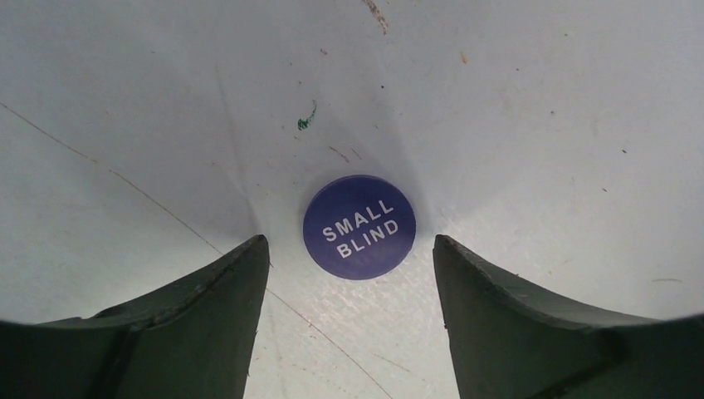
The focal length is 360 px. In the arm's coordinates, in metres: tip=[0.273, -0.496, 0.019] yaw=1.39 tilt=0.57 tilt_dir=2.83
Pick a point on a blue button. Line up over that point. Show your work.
Blue button: at (360, 218)
Going straight down, the gripper lands at: (349, 239)
Gap right in the picture ≈ 0.004 m
Gap up in the picture ≈ 0.009 m
Picture right, in the arm's axes = (cos(yaw), sin(yaw)) = (cos(1.39), sin(1.39)) = (0.180, 0.984)
Picture up, in the arm's axes = (-sin(yaw), cos(yaw)) = (-0.984, 0.180)
Move = gap right · picture right + gap up · picture up = 0.004 · (0.180, 0.984) + 0.009 · (-0.984, 0.180) = (-0.008, 0.006) m
Target = tip + move = (0.273, -0.496) + (-0.008, 0.006) = (0.265, -0.490) m
Distance to move = √((-0.008)² + 0.006²) = 0.010 m
Lined up to begin with (within 0.02 m)? 0.010 < 0.02, so yes
